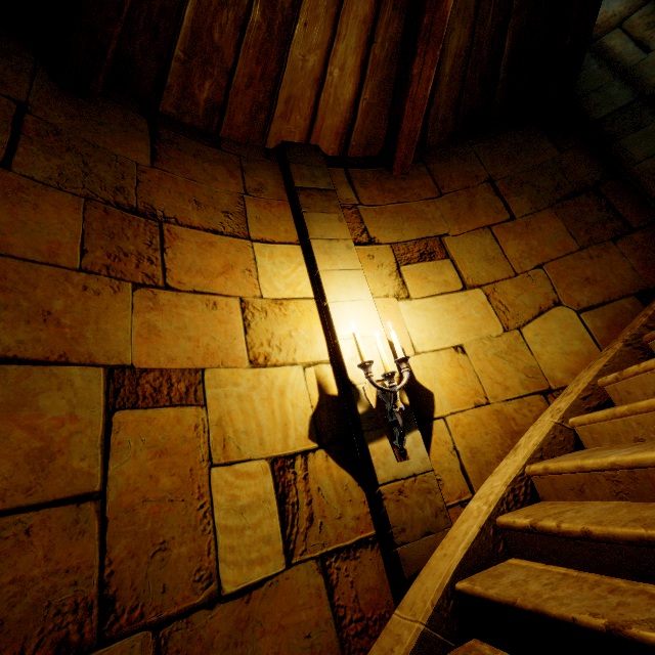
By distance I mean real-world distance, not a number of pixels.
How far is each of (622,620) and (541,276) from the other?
119 inches

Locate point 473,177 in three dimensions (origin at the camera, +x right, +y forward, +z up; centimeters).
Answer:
(182, 408, 187)

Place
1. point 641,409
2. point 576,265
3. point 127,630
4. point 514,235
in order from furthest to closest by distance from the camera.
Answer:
point 514,235 → point 576,265 → point 641,409 → point 127,630

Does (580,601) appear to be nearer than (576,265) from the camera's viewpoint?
Yes

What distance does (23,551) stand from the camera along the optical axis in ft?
4.44

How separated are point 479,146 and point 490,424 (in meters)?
3.52

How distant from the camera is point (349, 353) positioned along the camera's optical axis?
272cm

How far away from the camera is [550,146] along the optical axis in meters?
3.96

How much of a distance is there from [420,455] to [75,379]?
2279 millimetres

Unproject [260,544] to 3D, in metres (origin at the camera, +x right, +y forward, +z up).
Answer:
(-0.40, 1.93, -1.28)

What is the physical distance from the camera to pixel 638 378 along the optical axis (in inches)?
88.0

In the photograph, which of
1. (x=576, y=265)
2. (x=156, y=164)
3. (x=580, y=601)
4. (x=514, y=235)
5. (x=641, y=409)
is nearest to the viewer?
(x=580, y=601)

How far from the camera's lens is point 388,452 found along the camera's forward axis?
2412 mm

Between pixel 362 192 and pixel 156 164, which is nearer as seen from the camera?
pixel 156 164

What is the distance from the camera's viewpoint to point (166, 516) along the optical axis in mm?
1738

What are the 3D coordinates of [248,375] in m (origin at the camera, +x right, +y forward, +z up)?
(-0.58, 2.41, -0.35)

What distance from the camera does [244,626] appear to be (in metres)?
1.71

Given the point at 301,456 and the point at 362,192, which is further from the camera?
the point at 362,192

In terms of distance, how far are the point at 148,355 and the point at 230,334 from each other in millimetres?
594

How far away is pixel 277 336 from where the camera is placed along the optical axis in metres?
2.70

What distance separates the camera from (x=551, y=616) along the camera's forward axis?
1349 mm

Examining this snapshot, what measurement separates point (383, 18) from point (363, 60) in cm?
35

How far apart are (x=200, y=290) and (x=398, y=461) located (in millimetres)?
1968
